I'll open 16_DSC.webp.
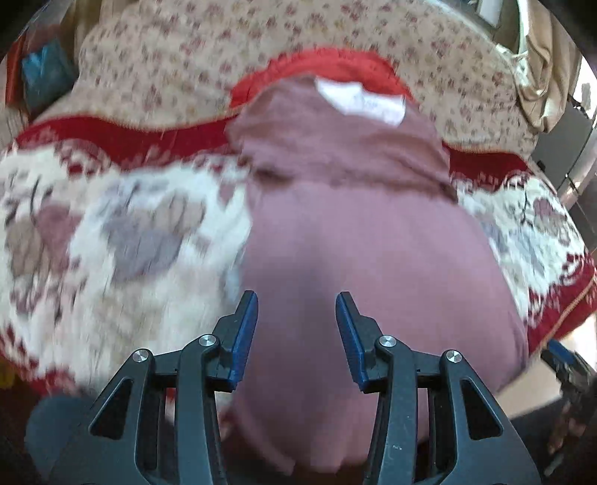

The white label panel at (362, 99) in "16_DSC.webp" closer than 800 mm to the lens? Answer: Yes
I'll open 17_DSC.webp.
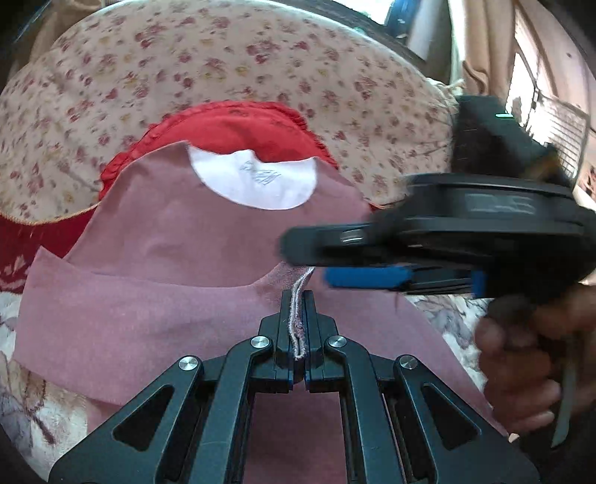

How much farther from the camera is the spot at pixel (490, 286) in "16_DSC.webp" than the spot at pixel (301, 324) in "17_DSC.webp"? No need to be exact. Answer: 137 mm
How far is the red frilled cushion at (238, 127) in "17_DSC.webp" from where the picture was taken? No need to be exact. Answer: About 283 mm
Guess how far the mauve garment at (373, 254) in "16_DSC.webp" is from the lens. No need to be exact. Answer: About 228 mm
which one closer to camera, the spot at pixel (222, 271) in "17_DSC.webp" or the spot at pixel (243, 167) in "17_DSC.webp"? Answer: The spot at pixel (222, 271) in "17_DSC.webp"
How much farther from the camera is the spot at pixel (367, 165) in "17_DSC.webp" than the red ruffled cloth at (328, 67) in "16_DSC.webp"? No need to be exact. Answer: 166 mm
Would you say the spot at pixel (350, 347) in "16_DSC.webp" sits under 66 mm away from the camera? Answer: No
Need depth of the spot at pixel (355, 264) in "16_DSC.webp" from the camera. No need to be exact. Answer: About 215 mm
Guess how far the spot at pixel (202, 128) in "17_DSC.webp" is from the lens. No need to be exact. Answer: About 266 mm
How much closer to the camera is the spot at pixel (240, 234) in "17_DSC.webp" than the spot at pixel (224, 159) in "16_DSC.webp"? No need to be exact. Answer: 85 mm
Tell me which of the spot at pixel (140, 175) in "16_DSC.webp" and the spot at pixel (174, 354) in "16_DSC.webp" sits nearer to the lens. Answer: The spot at pixel (174, 354) in "16_DSC.webp"
